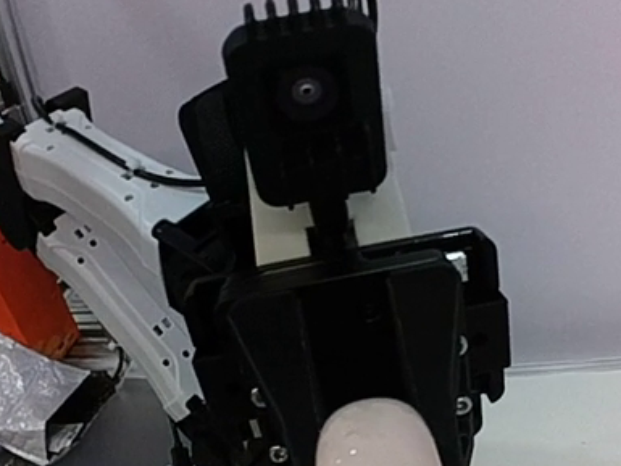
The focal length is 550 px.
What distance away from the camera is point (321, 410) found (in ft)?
0.410

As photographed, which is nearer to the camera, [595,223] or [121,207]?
[121,207]

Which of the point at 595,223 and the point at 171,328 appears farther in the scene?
the point at 595,223

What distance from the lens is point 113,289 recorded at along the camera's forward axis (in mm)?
428

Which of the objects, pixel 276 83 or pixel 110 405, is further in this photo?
pixel 110 405

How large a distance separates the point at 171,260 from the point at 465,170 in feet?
1.119

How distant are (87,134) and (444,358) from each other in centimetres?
33.4

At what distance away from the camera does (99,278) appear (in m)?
0.427

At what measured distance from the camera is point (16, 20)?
543mm

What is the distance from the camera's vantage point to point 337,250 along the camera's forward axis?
0.173m

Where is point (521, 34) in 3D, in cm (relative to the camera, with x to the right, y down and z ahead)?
(18.7, -18.5, 45.5)

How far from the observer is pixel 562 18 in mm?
438

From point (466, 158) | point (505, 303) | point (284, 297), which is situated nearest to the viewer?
point (284, 297)

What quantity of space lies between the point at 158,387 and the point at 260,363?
33.5cm

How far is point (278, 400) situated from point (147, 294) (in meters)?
0.330

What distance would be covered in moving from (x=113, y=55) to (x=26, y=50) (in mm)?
121

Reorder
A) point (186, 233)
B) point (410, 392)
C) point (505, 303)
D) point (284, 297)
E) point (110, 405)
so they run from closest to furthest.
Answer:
point (410, 392) < point (284, 297) < point (505, 303) < point (186, 233) < point (110, 405)

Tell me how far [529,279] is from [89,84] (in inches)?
21.28

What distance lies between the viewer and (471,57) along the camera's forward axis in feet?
1.566

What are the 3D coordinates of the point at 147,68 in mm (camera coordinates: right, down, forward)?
(-175, -173, 551)

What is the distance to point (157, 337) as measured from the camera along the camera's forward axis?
16.81 inches

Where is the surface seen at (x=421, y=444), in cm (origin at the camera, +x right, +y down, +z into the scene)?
(1.8, 3.5, 8.4)

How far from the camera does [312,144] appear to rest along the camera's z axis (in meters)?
0.136
